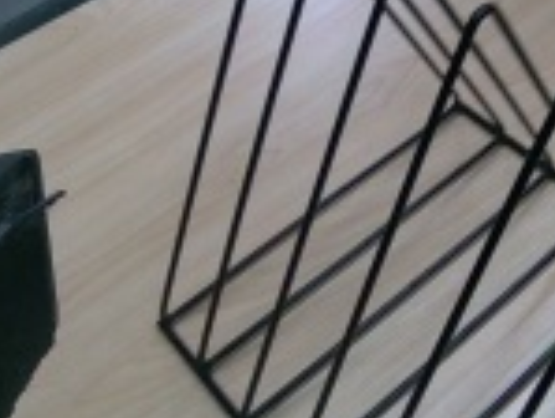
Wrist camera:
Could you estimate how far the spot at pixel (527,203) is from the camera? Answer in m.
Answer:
0.380 m
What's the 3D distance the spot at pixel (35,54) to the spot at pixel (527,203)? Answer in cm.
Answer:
30.3 cm
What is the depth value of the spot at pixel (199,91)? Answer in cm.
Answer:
45.6 cm
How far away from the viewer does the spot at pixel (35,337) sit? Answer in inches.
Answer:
3.6 in
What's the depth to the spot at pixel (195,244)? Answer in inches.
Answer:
15.5 in
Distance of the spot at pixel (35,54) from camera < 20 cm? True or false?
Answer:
false
